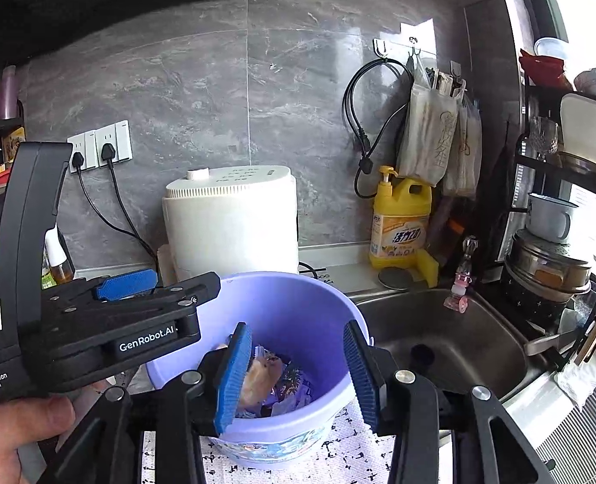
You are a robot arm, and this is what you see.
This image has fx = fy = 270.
Checking: how far is the spot at pixel 360,118 from my camera right now (inches)? -> 21.3
how far apart the steel sink @ 447,343 and the spot at pixel 456,202
(Unit: inches) -> 14.0
Now find how far the spot at pixel 368,53 is from the spot at pixel 360,118. (Unit: inches) -> 6.5
Roughly how far is the spot at pixel 341,118 from the spot at pixel 457,78 in the actual scene (inches)? -> 13.2
Which is further off, the spot at pixel 457,78 or the spot at pixel 139,68? -> spot at pixel 457,78
